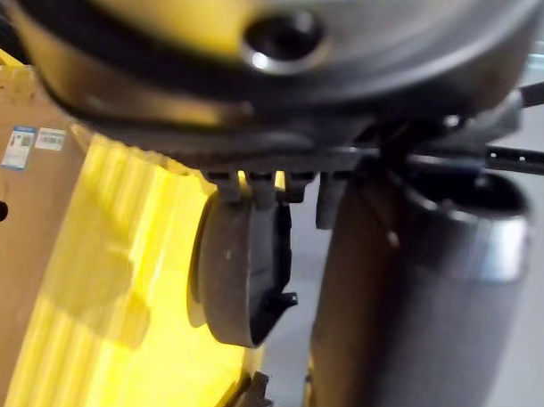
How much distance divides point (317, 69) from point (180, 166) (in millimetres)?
123

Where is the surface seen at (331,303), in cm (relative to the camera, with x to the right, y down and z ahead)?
(1.5, 2.6, 6.5)

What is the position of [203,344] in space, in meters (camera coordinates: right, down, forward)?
(-0.056, 0.118, 0.216)

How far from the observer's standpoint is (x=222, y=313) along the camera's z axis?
0.163 m

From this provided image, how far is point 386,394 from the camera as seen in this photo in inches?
2.11

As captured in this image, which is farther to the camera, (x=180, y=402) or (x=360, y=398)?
(x=180, y=402)

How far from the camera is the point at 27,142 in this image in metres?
0.392

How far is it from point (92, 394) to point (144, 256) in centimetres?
6.4

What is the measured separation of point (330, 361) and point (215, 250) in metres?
0.106

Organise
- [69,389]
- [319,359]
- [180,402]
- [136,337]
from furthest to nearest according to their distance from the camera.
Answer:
1. [180,402]
2. [136,337]
3. [69,389]
4. [319,359]

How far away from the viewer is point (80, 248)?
123 mm

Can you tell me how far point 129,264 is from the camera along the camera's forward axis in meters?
0.129

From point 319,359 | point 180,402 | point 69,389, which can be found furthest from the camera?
point 180,402

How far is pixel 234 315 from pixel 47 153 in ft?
1.248

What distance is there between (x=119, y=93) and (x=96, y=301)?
0.107 metres

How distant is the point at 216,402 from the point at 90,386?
19.2cm

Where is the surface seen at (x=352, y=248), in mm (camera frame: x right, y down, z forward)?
(18, 10, 59)

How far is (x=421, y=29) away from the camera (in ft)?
0.142

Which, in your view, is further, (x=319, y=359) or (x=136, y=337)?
(x=136, y=337)

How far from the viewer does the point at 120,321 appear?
127mm

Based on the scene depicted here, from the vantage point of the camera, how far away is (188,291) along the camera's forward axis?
18.1 centimetres

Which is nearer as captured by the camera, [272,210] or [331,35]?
[331,35]

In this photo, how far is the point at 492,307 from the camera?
46 millimetres
